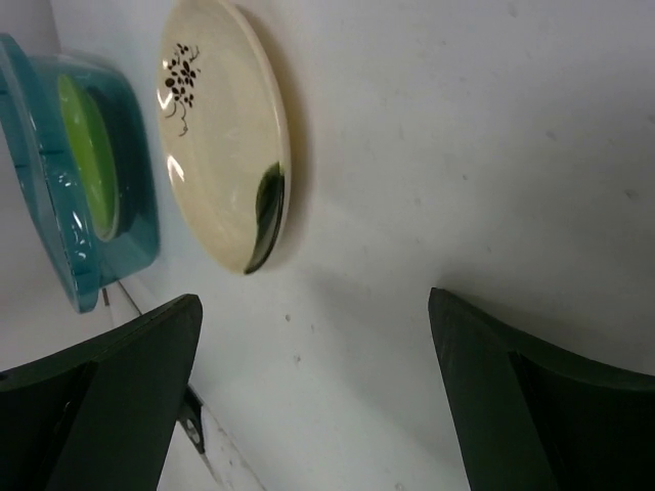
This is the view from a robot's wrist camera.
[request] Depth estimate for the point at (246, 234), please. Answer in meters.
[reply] 0.248 m.
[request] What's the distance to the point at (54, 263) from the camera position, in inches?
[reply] 18.7 in.
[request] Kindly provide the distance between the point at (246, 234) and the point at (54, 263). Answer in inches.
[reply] 14.1 in.
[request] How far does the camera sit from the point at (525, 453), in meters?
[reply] 0.077 m.
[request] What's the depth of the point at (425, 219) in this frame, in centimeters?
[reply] 14.4 cm.
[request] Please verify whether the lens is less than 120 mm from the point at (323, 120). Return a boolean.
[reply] False
